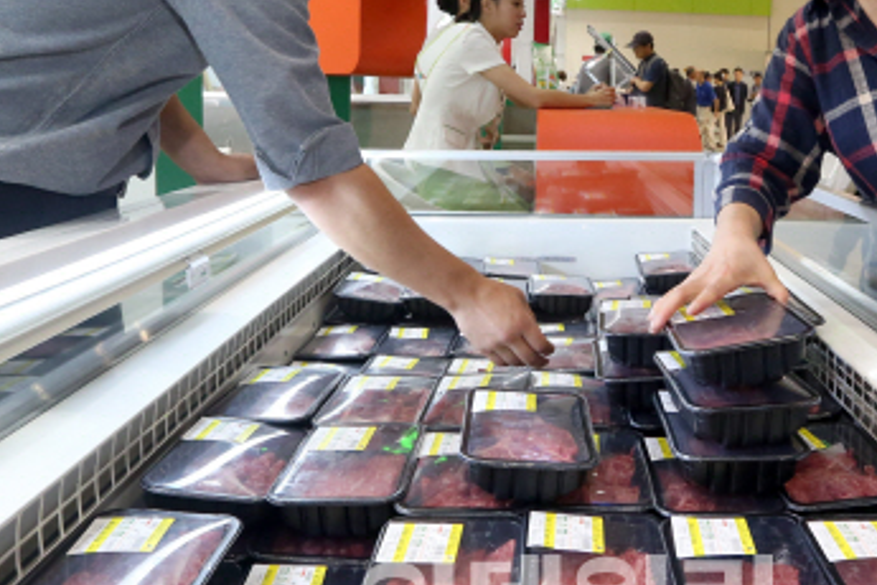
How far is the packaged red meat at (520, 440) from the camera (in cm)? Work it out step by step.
Edge pixels: (459, 448), (597, 448)
True size ~ 18.3 cm
Size in pixels = 597 - 459 = 138 px
Focal length ~ 850 px
Depth = focal length * true size / size in pixels = 850 * 18.3 / 138 = 112.7 cm
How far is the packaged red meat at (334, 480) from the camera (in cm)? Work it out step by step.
Edge pixels: (277, 481), (409, 480)
True size ~ 16.5 cm
Size in pixels = sqrt((409 - 277)**2 + (481 - 480)**2) = 132 px
Depth = focal length * true size / size in pixels = 850 * 16.5 / 132 = 106.2 cm
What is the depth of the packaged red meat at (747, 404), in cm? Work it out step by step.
Edge pixels: (658, 367), (820, 399)
True size ~ 21.7 cm
Size in pixels = sqrt((820 - 658)**2 + (399 - 367)**2) = 165 px
Depth = focal length * true size / size in pixels = 850 * 21.7 / 165 = 111.8 cm
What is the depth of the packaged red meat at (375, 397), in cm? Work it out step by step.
Edge pixels: (314, 423), (436, 379)
True size ~ 20.3 cm
Size in pixels = sqrt((436 - 314)**2 + (423 - 379)**2) = 130 px
Depth = focal length * true size / size in pixels = 850 * 20.3 / 130 = 132.7 cm
